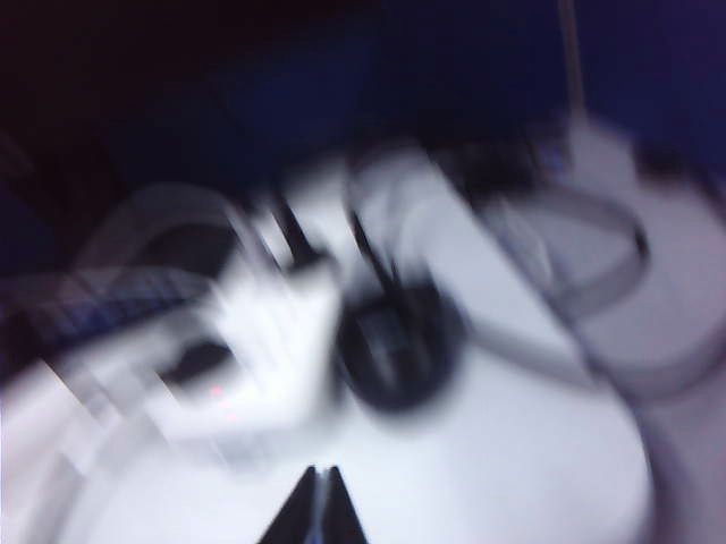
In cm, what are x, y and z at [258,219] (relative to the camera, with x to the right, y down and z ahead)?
(-11.5, -5.3, 53.1)

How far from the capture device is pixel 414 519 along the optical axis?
21.9 centimetres

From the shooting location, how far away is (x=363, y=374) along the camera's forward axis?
0.258 meters

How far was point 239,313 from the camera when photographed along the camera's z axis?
1.116ft

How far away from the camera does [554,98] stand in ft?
1.997

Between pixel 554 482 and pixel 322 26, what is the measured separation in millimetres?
338

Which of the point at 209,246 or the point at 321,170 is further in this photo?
the point at 321,170

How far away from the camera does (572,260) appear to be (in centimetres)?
42.3

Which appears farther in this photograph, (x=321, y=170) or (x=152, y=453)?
(x=321, y=170)

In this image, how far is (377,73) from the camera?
551mm

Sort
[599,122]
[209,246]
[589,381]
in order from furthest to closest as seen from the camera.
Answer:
[599,122], [209,246], [589,381]

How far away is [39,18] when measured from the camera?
35.0 centimetres

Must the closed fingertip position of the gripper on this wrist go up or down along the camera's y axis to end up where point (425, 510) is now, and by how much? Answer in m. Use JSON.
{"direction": "down", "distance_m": 0.065}

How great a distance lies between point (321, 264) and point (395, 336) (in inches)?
3.66

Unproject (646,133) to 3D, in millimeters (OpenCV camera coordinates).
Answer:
(276, -137, 518)

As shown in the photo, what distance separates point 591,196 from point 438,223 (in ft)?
0.575

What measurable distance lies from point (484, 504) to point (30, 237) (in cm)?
53.5

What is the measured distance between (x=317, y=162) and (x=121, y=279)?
0.793 feet

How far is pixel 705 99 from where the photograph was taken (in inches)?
16.81

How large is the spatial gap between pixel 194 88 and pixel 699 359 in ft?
1.275

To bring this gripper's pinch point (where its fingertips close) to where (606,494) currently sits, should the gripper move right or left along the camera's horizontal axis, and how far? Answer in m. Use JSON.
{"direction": "right", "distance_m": 0.101}

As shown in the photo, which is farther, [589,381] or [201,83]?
[201,83]

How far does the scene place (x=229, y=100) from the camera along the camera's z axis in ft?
1.712

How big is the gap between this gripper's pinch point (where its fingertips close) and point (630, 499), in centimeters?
15.8

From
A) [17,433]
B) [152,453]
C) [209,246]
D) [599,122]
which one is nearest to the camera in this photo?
[152,453]

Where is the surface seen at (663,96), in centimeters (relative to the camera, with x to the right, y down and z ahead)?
(27.0, -16.0, 47.6)

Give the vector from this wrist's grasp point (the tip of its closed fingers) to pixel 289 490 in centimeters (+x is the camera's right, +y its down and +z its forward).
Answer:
(-3.0, 7.0, 15.5)
